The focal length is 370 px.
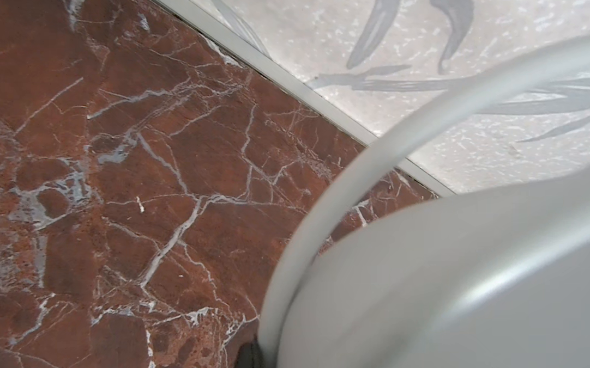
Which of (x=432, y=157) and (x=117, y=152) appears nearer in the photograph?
(x=117, y=152)

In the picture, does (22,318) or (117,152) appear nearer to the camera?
(22,318)

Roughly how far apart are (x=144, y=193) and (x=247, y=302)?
0.436 ft

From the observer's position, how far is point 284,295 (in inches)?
3.43

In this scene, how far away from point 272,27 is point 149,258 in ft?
0.79

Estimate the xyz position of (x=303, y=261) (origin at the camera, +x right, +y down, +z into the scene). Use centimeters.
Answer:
(0.1, 1.6, 8.4)

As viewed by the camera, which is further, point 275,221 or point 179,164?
point 275,221

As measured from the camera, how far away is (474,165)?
0.58 metres

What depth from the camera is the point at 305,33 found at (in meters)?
0.37

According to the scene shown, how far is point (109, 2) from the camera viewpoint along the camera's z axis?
275 millimetres

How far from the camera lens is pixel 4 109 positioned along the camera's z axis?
0.23 meters

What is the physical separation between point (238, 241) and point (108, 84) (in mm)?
168

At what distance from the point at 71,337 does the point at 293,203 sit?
0.728 ft

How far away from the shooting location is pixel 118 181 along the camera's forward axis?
27.1 centimetres

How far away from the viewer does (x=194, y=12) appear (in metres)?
0.34

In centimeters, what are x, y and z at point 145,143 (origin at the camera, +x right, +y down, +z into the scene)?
(-12.1, -3.1, 28.7)

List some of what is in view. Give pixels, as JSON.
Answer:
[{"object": "white headphones", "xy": [537, 311]}]

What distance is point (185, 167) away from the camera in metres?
0.31
